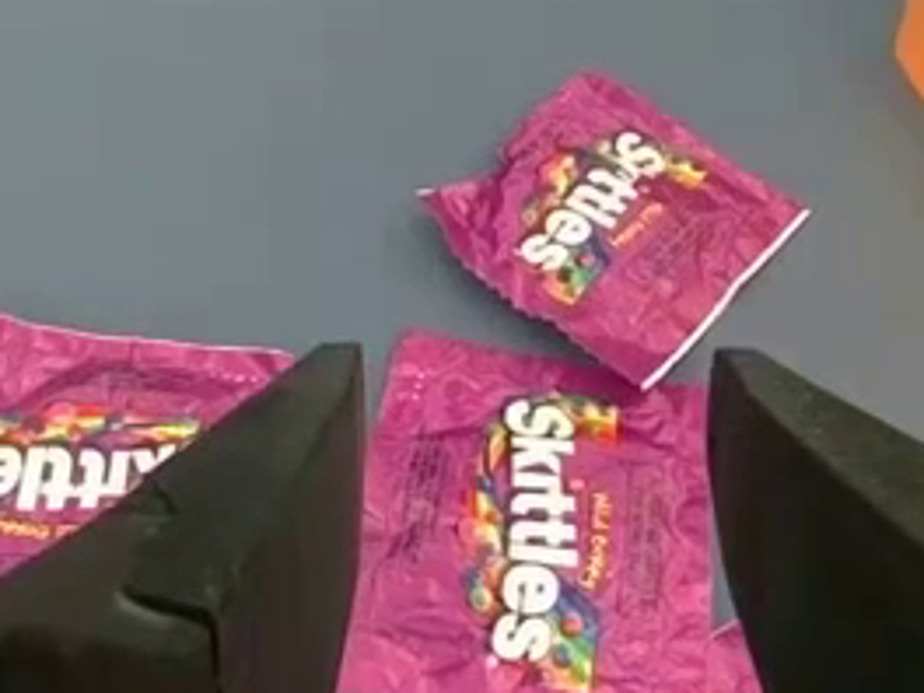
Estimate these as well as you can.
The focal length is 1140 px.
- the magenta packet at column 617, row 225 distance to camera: 11 inches
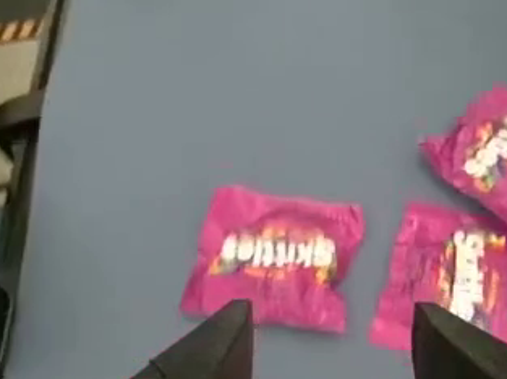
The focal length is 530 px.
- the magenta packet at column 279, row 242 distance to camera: 10 inches
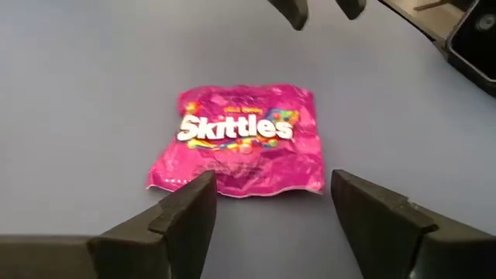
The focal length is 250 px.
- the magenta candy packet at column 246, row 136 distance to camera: 5 inches
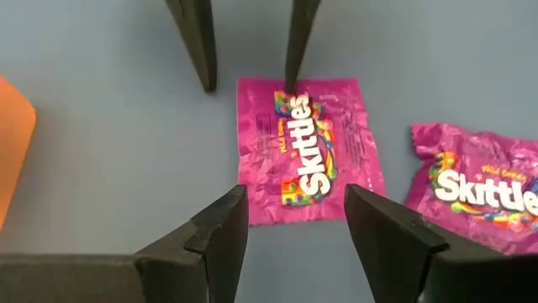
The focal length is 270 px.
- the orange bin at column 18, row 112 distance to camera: 5 inches
